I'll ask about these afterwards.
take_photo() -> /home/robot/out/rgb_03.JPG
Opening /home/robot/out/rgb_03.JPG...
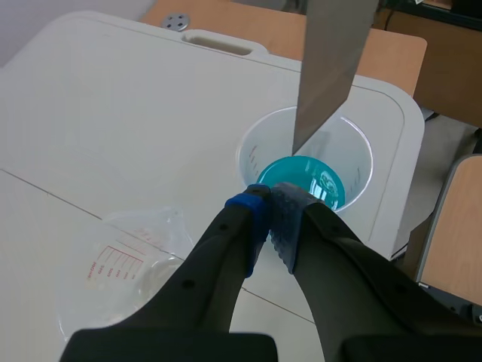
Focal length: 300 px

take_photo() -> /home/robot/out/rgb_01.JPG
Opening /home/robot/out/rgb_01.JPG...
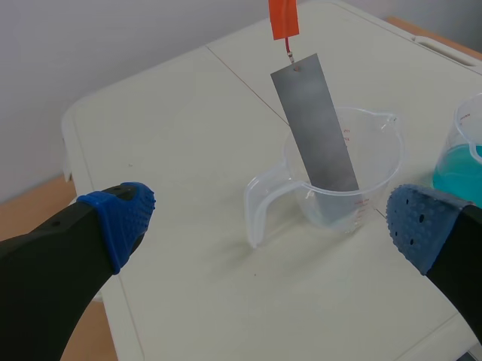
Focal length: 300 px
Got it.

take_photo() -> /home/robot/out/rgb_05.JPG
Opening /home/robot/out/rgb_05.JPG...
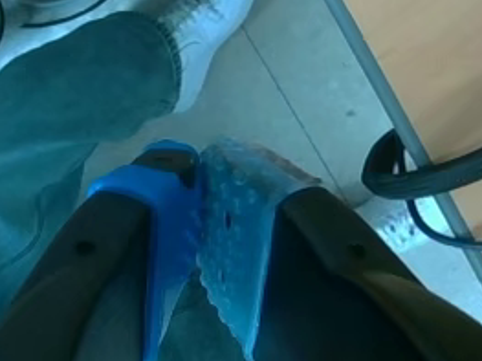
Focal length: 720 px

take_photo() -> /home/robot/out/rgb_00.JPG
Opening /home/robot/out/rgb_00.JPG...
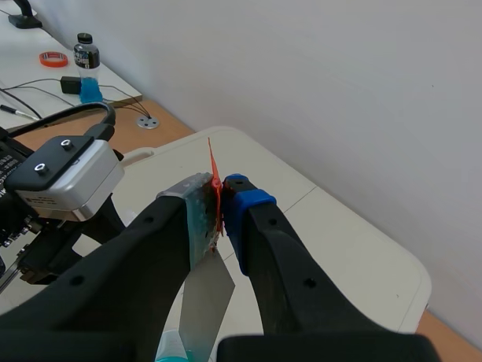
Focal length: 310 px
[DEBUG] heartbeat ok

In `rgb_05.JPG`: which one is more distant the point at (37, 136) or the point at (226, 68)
the point at (226, 68)
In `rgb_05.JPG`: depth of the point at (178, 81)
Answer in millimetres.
around 1061 mm
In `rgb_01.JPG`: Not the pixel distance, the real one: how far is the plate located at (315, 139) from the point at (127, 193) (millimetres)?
around 200 mm
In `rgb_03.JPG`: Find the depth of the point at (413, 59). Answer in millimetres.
around 629 mm
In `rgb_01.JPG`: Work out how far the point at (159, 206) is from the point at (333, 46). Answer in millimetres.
around 368 mm
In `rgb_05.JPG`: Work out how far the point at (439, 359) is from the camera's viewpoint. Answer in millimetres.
around 75 mm
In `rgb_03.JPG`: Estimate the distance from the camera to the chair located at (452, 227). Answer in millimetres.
around 473 mm
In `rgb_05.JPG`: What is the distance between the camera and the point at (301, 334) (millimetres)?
around 100 mm
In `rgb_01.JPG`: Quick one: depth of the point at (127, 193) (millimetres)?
around 96 mm
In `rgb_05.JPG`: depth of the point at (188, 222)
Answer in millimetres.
around 123 mm
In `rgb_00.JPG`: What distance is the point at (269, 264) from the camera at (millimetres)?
around 77 mm
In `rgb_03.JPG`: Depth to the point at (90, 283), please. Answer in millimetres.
around 270 mm
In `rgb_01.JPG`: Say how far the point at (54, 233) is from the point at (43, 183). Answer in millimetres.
around 754 mm
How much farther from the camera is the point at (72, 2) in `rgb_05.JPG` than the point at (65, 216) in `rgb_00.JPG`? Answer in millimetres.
993 mm
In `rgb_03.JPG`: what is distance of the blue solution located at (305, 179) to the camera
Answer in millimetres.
around 266 mm
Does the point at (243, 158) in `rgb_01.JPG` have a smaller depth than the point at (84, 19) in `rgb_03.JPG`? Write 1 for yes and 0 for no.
1
